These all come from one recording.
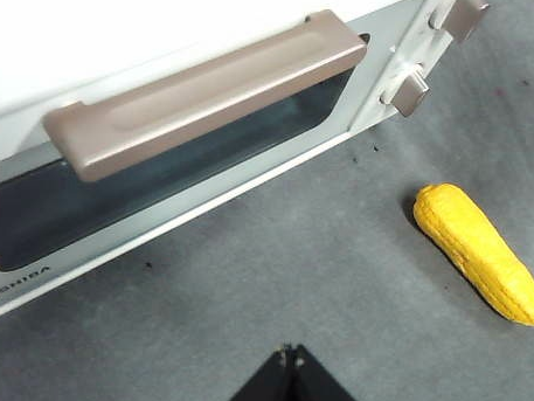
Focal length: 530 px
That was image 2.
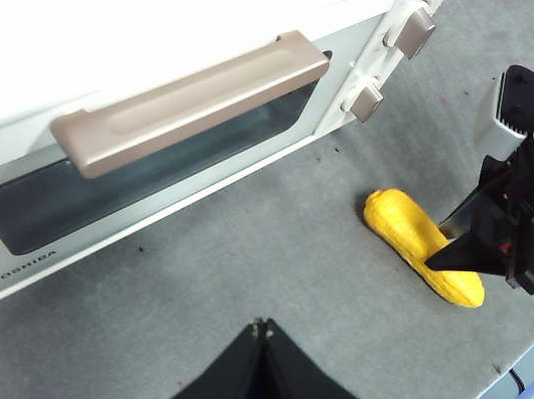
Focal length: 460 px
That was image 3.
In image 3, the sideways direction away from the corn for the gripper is left.
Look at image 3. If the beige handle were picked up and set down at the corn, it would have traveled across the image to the right.
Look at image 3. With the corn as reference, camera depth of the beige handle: closer.
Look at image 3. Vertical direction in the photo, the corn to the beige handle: up.
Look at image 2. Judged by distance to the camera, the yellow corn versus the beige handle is farther.
